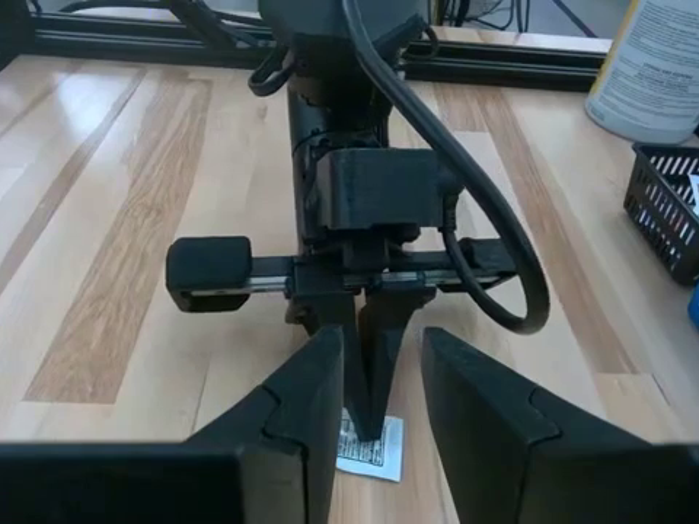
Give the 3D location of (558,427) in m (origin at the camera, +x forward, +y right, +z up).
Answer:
(0.062, 0.027, -0.022)

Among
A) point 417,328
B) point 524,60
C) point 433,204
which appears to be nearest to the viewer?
point 433,204

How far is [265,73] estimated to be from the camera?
8.58 inches

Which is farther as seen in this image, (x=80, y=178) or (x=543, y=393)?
(x=80, y=178)

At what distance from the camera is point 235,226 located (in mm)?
341

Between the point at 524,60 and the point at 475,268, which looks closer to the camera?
the point at 475,268

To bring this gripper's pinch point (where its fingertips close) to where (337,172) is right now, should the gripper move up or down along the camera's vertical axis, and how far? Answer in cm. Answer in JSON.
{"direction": "up", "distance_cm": 5.6}

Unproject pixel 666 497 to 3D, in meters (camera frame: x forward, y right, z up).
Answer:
(0.038, 0.025, -0.019)

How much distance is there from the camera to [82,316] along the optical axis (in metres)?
0.27

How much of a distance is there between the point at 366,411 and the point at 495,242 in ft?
0.40

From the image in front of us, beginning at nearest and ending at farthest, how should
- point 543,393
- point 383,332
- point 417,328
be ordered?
point 543,393
point 383,332
point 417,328

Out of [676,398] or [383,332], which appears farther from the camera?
[676,398]

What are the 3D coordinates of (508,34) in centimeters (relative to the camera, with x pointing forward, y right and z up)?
(63.6, 21.4, 30.6)

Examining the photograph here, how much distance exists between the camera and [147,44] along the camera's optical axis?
1.668ft

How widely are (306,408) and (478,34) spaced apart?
0.67 metres

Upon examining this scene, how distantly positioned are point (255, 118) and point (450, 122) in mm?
192

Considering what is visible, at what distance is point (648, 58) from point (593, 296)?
0.856 feet

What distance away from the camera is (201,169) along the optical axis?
386 millimetres

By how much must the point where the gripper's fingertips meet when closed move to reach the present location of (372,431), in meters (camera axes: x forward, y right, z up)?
(0.123, 0.003, -0.065)

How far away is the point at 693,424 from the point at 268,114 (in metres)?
0.41

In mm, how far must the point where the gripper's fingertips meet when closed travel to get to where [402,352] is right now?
172

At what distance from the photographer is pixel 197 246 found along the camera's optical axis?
23.8 centimetres

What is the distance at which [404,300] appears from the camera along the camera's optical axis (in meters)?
0.23

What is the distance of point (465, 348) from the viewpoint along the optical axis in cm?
9.2

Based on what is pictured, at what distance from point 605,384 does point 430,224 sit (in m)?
0.16

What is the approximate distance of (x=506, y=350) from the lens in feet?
0.93

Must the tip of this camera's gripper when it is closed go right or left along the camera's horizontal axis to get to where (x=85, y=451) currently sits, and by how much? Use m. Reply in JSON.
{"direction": "left", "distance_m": 0.028}
